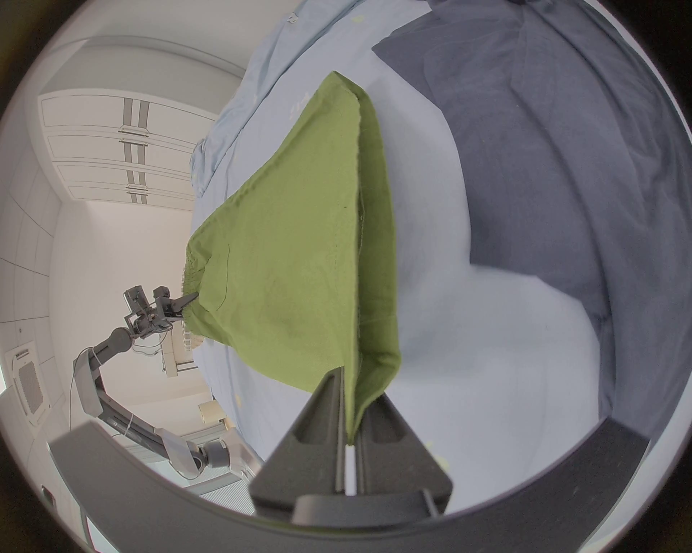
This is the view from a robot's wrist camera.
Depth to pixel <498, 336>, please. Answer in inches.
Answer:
~3.4 in
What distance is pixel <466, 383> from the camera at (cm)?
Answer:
~9.5 cm
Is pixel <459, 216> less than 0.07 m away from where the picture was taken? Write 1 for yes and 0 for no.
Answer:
0
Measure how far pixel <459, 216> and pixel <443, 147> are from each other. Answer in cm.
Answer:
~5.3 cm
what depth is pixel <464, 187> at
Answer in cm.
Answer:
~9.9 cm
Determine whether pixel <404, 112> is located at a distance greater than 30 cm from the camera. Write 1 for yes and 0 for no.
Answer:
0
